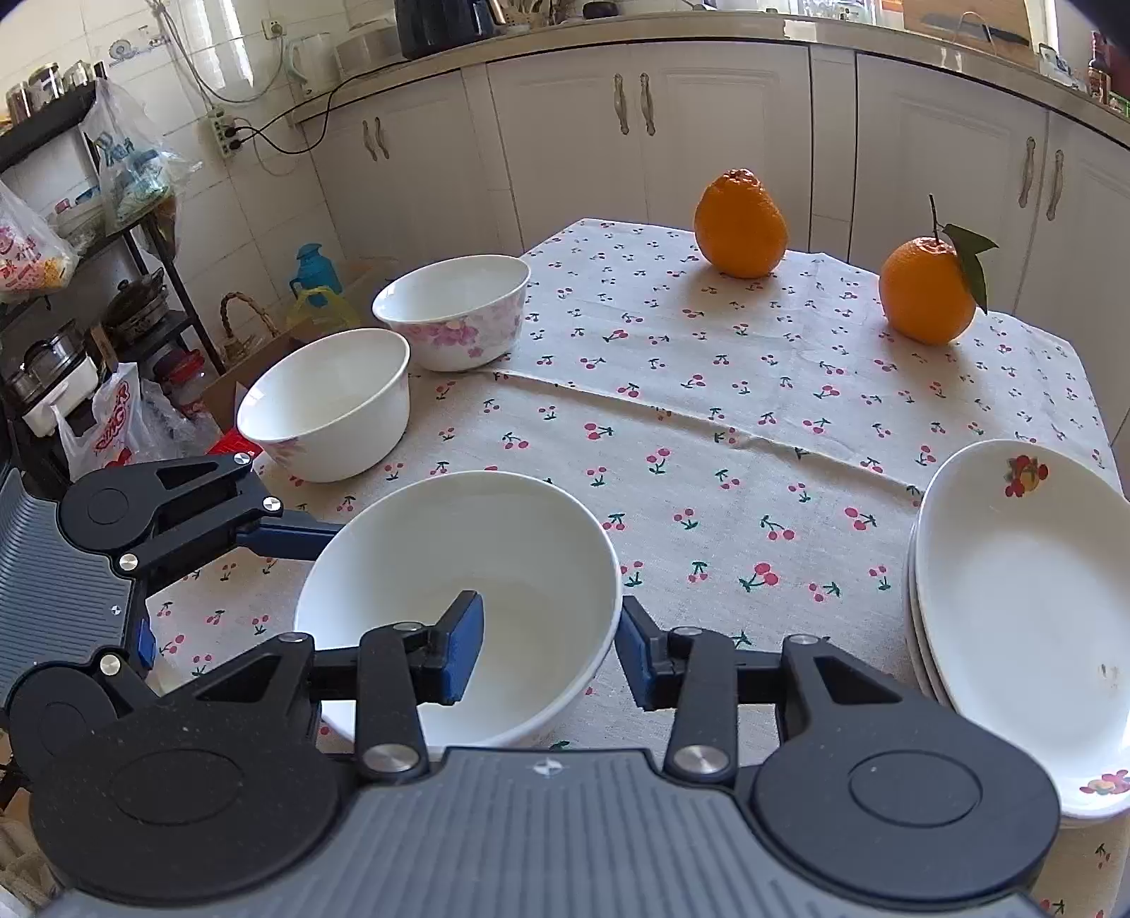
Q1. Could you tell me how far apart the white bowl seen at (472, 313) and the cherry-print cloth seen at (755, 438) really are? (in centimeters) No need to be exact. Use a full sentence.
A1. As the crow flies, the white bowl seen at (472, 313) to the cherry-print cloth seen at (755, 438) is 18 centimeters.

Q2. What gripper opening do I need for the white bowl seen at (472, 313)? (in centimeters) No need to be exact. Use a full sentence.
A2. To fit around the white bowl seen at (472, 313), the fingers should spread 9 centimeters.

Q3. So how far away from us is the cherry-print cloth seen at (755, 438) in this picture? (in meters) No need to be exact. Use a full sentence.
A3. The distance between the lens and the cherry-print cloth seen at (755, 438) is 0.27 meters.

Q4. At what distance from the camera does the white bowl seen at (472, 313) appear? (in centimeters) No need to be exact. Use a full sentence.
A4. The white bowl seen at (472, 313) has a depth from the camera of 31 centimeters.

